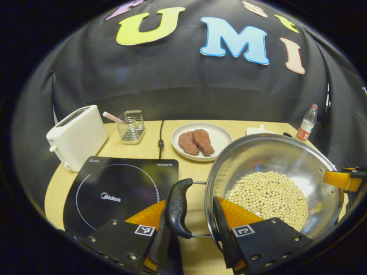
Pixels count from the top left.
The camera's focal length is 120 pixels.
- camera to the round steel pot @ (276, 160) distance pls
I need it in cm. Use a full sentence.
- The depth of the round steel pot @ (276, 160) is 20.6 cm.
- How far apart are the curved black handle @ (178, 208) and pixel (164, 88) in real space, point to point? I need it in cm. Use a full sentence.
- The segment joining the curved black handle @ (178, 208) and pixel (164, 88) has a length of 53.5 cm.
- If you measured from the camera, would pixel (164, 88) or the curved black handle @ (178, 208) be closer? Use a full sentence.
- Of pixel (164, 88) and the curved black handle @ (178, 208), nearest the camera position is the curved black handle @ (178, 208).
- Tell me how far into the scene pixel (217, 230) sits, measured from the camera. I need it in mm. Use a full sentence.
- Seen from the camera, pixel (217, 230) lies at a depth of 73 mm.
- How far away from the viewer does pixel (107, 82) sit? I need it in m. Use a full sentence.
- Along the camera's viewing axis, pixel (107, 82) is 0.464 m out.
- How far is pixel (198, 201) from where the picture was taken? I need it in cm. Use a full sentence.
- Along the camera's viewing axis, pixel (198, 201) is 24.4 cm out.
